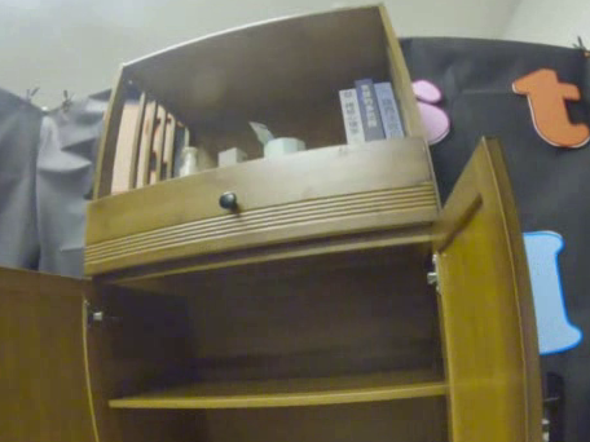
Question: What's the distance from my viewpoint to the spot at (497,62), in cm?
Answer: 104.9 centimetres

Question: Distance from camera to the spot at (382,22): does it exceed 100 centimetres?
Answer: no

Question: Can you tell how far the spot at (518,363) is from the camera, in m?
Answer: 0.214 metres

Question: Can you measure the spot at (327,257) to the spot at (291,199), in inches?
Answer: 4.6 inches

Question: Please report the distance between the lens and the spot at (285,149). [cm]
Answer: 77.9 centimetres

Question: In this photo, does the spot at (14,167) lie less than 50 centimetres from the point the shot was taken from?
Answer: no

